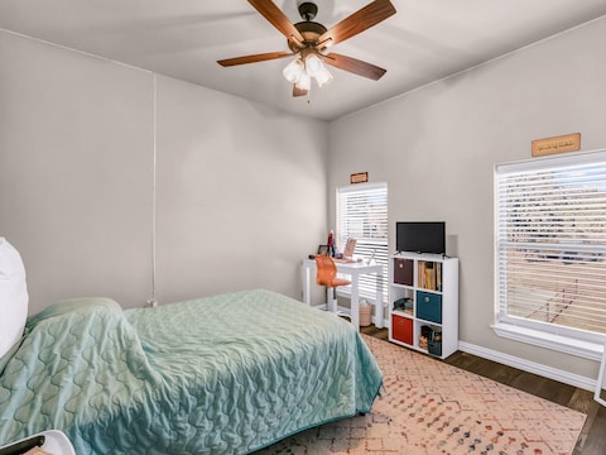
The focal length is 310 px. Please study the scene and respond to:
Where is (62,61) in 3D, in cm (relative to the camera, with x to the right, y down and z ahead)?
(-208, -144, 281)

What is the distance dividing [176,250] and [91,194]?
925 millimetres

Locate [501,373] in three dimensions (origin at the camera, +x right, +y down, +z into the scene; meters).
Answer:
(1.74, 1.27, 2.64)

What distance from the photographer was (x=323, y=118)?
4475 mm

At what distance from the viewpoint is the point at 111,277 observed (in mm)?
3066

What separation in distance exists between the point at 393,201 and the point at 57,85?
3464mm

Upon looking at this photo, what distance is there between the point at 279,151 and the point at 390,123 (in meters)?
1.45

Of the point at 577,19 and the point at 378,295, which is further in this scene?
the point at 378,295

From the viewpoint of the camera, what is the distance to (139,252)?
3.21 metres

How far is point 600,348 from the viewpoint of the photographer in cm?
229

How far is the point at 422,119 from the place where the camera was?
3.40 m

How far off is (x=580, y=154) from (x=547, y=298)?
3.97 ft

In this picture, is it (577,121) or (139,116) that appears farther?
(139,116)

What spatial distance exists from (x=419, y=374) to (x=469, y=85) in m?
2.77

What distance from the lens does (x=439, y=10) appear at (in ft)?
7.13

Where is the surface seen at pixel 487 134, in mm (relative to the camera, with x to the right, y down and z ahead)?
(1753, -876, 2870)

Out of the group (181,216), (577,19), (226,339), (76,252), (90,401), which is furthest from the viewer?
(181,216)

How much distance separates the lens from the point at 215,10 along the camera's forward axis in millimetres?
2270

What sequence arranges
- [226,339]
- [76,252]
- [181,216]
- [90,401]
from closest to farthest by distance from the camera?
[90,401] → [226,339] → [76,252] → [181,216]

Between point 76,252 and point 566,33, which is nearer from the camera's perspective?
point 566,33

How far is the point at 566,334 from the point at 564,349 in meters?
0.14

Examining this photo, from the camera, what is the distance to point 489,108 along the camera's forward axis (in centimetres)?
286

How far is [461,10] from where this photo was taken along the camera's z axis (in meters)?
2.17
